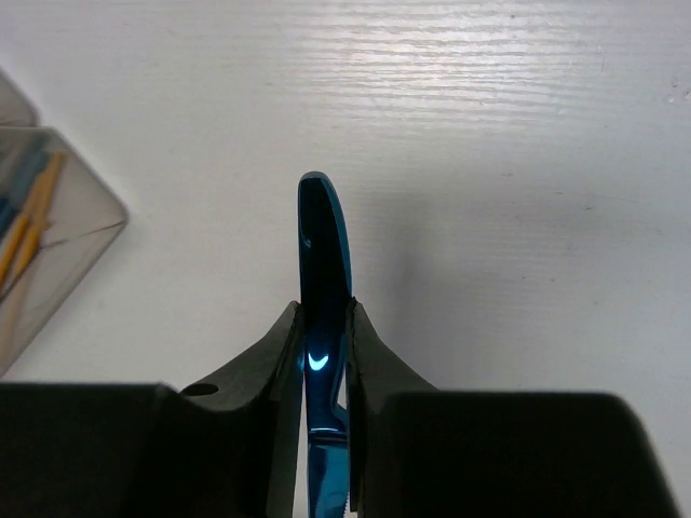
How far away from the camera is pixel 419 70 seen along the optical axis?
0.648ft

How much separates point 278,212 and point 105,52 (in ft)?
0.428

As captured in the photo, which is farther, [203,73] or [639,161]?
[203,73]

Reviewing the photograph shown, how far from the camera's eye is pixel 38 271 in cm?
28.7

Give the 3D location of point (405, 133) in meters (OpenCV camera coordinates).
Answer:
(0.029, -0.065, 0.207)

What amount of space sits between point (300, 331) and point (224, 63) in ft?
0.551

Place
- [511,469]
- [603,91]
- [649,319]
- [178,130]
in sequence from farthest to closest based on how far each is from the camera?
[178,130] → [649,319] → [603,91] → [511,469]

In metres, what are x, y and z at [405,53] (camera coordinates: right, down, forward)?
(0.028, -0.099, 0.197)

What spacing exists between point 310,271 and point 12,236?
0.854 feet

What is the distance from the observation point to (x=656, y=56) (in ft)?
0.572

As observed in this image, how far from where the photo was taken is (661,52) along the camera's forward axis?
0.174m

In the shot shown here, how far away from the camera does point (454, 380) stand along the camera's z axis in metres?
0.239

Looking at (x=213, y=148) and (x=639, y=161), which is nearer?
(x=639, y=161)

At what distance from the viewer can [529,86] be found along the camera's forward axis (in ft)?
0.619

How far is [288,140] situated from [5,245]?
0.220m

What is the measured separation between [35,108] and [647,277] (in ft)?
1.149

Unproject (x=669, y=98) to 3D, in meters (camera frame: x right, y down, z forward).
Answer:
(0.138, -0.071, 0.178)

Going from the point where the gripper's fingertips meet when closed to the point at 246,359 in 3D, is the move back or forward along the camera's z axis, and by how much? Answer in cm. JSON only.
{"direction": "back", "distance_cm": 5.7}

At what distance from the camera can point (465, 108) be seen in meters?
0.197

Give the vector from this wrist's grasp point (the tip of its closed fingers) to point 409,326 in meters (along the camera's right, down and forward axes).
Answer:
(0.042, 0.017, 0.086)

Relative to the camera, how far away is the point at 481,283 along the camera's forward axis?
0.720 ft

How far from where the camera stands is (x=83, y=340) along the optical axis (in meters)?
0.298

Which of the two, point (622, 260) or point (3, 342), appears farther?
point (3, 342)

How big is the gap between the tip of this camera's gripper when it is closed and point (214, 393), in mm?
79

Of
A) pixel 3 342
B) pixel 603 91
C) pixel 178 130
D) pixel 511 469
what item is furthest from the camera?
pixel 3 342

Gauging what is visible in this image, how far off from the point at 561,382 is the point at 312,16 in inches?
8.90

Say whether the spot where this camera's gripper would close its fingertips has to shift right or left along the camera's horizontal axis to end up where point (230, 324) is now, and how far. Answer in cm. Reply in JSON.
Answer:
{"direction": "left", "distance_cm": 6.6}
